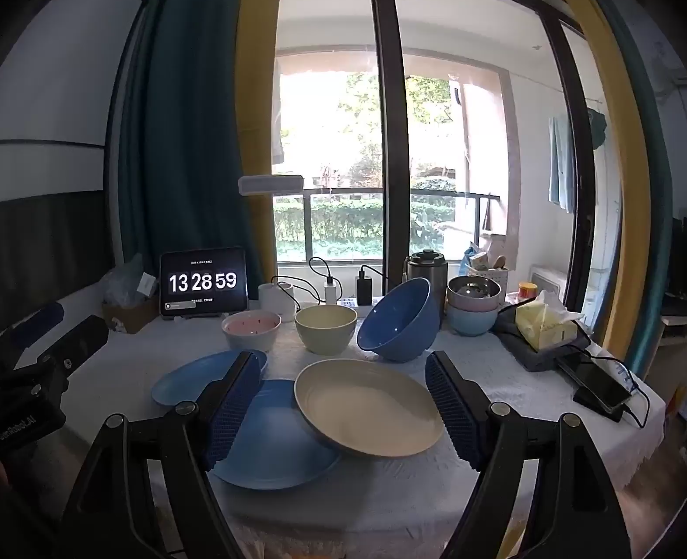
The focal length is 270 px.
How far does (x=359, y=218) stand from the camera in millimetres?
2188

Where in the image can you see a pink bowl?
(251, 330)

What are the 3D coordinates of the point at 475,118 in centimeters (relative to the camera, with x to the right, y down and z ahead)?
(115.8, -141.1, 184.5)

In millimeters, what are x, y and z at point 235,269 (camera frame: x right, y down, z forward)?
(-283, -27, 666)

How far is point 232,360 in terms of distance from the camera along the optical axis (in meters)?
0.422

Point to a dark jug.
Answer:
(427, 275)

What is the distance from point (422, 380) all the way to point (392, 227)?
480 mm

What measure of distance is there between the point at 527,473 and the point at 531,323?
1.012ft

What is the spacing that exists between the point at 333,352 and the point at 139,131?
0.810 metres

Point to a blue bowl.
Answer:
[399,321]

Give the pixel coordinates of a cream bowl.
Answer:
[325, 328]

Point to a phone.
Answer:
[600, 385]

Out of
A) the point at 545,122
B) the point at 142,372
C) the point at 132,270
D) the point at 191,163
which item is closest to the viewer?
the point at 142,372

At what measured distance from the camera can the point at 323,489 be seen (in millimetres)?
214

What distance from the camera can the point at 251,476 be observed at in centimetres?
21.9

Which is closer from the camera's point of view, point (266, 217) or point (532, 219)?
point (266, 217)

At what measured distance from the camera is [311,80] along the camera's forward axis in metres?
1.767

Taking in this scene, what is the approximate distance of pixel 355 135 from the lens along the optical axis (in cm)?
195.9

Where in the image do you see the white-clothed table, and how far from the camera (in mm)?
(381, 494), 205 mm

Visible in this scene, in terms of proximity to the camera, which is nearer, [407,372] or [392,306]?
[407,372]

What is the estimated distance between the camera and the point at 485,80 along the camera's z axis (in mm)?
1681

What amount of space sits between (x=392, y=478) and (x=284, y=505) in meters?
0.115

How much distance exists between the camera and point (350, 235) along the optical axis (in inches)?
87.80
